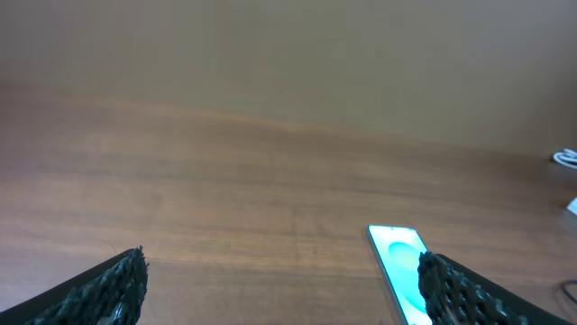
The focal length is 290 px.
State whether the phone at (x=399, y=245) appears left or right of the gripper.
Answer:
Right, no doubt.
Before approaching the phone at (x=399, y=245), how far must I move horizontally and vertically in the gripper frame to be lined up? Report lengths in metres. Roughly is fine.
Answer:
It's 0.14 metres to the right and 0.18 metres down.
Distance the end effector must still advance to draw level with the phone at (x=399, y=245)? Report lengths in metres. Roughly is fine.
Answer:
About 0.21 metres along the axis.
